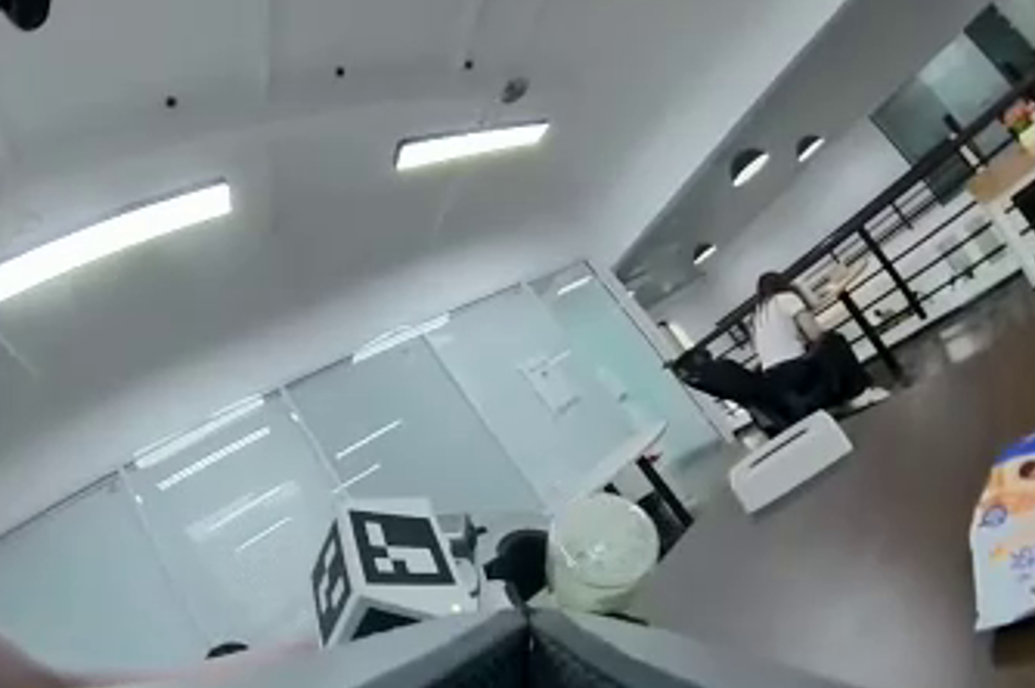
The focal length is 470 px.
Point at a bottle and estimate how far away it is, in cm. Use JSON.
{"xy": [602, 550], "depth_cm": 26.1}
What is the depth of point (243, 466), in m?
2.623
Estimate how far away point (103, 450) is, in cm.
227.2
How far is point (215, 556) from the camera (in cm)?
233.5
